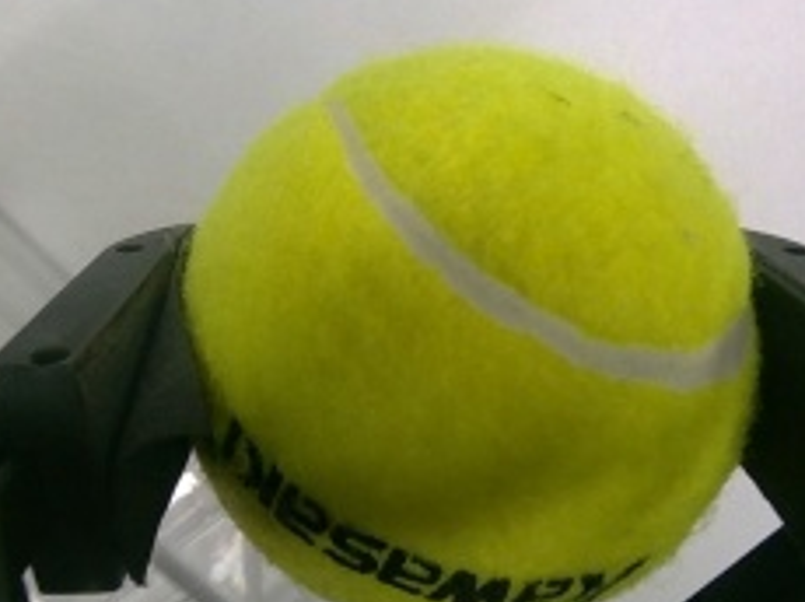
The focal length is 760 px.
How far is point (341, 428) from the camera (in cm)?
7.5
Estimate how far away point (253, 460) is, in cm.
8.1
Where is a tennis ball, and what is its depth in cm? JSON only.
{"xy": [470, 264], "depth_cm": 7.5}
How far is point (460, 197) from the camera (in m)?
0.076
